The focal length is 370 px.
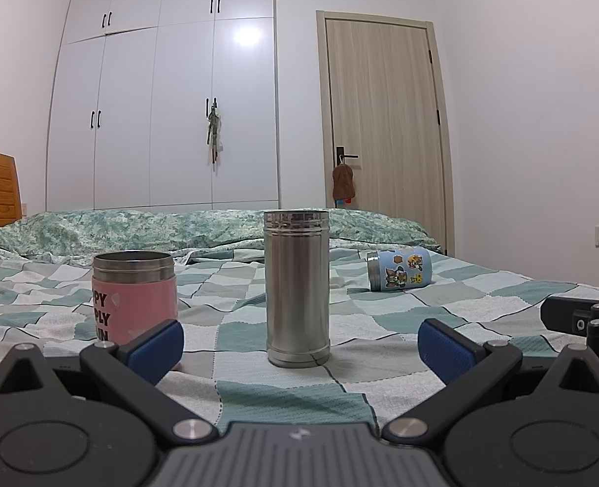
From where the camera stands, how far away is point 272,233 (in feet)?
1.09

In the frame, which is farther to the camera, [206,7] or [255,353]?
[206,7]

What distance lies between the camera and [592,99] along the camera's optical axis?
3.648 ft

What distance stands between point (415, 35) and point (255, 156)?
152.4 centimetres

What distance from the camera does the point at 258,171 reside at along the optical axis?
2.32 m

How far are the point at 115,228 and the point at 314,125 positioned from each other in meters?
1.51

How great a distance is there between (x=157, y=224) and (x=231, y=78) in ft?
4.74

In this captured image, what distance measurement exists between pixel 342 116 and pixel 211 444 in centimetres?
246.7

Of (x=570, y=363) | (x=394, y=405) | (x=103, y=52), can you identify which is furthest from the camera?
(x=103, y=52)

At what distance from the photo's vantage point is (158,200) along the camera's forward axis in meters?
2.27

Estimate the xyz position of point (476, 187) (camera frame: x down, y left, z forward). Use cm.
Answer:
(-35.6, -114.9, 218.2)

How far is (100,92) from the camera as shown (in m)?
2.18

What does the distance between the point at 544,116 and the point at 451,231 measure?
1.15 metres

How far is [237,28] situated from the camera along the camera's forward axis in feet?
7.35

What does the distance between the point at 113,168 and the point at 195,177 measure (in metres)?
0.60

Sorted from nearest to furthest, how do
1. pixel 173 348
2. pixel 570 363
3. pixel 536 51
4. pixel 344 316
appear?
pixel 570 363, pixel 173 348, pixel 344 316, pixel 536 51

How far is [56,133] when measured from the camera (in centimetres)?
217.4

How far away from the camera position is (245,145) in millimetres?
2298

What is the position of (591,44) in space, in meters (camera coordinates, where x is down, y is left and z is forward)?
(-0.837, -1.254, 1.023)

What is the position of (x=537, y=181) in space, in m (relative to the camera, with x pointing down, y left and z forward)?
(-0.308, -1.223, 1.591)

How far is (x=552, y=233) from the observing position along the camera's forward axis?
59.52 inches

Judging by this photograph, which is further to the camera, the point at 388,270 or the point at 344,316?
the point at 388,270

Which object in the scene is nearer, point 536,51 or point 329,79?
point 536,51
